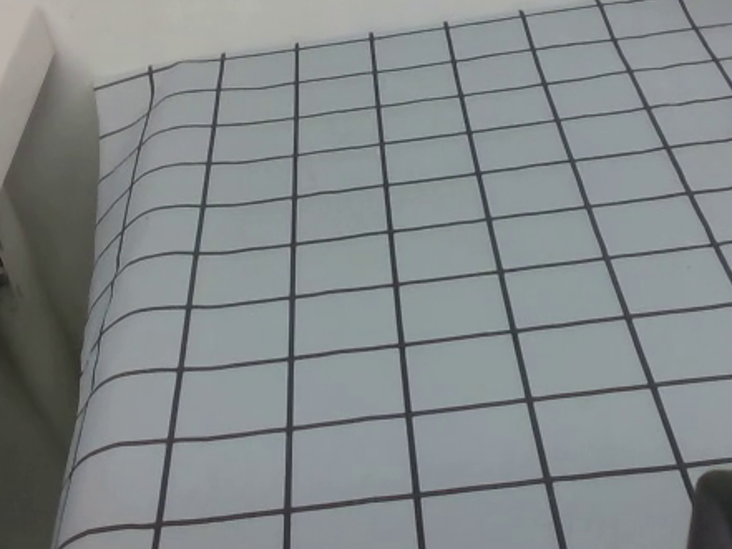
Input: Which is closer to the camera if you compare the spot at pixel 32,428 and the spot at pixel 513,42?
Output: spot at pixel 513,42
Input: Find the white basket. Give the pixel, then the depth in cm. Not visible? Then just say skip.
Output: skip
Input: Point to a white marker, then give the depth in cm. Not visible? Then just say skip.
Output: skip
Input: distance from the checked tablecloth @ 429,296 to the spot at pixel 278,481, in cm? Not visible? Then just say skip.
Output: 12.6
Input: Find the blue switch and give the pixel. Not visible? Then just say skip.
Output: skip
